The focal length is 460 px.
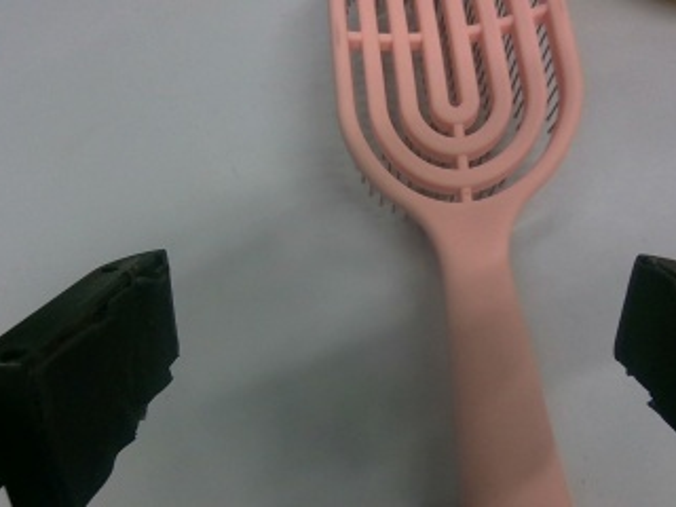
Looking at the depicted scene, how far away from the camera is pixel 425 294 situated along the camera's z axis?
0.510 feet

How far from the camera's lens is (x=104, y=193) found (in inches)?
7.37

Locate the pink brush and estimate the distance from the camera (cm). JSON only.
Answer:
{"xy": [482, 349], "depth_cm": 12.3}

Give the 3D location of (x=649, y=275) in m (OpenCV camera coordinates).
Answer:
(0.055, 0.004, 0.078)

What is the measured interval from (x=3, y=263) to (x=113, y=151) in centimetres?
6.2

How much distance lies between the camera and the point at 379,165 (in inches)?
5.36

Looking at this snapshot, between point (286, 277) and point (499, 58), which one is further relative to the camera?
point (286, 277)

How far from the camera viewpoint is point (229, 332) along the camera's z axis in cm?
16.4

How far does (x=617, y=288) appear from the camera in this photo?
5.73 inches

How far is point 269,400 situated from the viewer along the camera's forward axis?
0.510ft

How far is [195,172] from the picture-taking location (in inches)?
7.20

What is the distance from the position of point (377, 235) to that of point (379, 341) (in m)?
0.037

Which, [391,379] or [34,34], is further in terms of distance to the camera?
[34,34]

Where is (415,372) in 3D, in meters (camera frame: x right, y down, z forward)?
(0.025, 0.039, 0.150)

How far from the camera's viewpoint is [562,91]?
13.1cm

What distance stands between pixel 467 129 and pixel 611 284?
6.9 centimetres

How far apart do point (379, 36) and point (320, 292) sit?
8.6 centimetres
